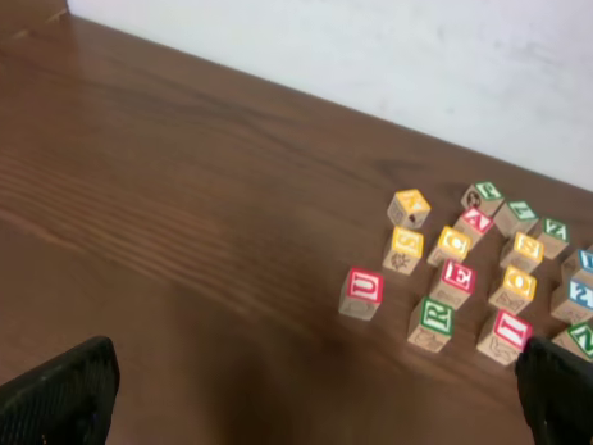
How far apart are the jaw tips and the cube at (506, 330)? Round it.
12 in.
